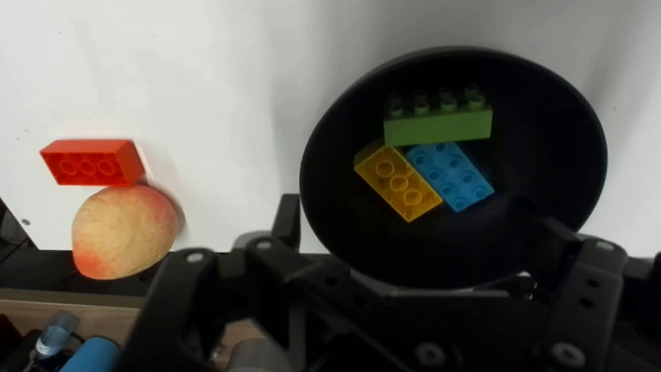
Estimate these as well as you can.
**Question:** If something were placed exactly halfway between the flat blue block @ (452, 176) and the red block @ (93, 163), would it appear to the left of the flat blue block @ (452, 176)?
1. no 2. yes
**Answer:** 2

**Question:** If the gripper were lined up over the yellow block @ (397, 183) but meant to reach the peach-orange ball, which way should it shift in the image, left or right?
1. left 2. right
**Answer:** 1

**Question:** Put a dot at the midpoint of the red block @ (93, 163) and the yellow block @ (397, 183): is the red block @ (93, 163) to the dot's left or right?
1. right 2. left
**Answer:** 2

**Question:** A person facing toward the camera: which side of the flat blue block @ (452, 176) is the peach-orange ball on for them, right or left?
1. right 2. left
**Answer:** 1

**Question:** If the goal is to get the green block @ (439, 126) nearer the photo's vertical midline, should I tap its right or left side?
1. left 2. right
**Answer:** 2

